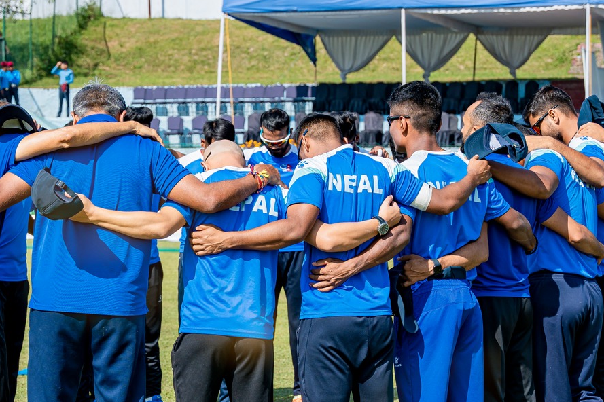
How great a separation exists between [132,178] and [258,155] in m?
1.97

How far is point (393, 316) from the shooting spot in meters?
5.74

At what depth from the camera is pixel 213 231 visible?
5342 mm

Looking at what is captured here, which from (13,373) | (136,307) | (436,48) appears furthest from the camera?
(436,48)

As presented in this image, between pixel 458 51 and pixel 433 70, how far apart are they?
4.95 metres

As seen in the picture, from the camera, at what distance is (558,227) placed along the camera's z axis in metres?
6.27

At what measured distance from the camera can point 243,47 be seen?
155 ft

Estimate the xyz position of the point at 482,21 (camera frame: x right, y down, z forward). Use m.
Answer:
(5.21, -5.20, 34.04)

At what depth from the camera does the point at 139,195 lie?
526 centimetres

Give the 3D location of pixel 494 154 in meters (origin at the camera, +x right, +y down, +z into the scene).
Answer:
(0.99, -0.24, 6.03)

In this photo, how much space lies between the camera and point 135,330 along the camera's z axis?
5219 mm

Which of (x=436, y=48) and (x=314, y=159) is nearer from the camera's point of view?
(x=314, y=159)

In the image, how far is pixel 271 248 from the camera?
211 inches

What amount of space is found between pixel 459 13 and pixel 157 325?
23010mm

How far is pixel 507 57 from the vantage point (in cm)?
3892

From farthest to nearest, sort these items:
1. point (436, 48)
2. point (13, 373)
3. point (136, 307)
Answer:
point (436, 48) > point (13, 373) > point (136, 307)

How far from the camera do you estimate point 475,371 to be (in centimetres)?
582

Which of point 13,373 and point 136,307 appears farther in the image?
point 13,373

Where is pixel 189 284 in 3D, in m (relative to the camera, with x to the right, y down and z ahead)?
(-0.53, 0.40, 5.44)

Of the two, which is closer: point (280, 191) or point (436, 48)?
point (280, 191)

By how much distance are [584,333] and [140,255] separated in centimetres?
258

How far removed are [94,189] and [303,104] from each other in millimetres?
31362

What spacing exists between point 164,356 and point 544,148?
572 cm
